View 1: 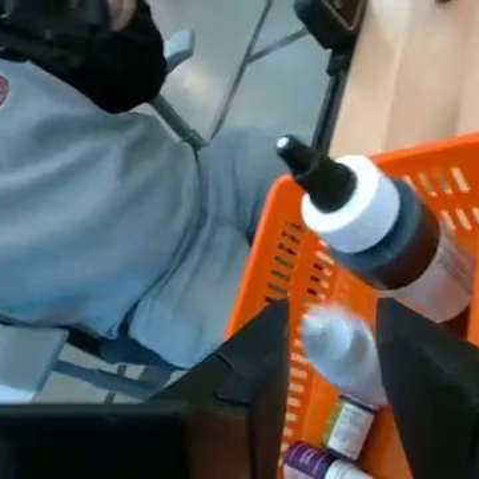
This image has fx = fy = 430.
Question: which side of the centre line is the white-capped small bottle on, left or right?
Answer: right

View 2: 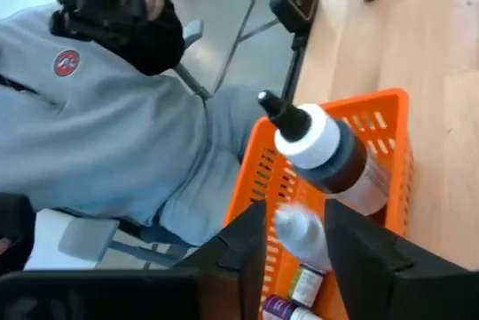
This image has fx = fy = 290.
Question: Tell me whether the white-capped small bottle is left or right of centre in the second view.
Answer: right

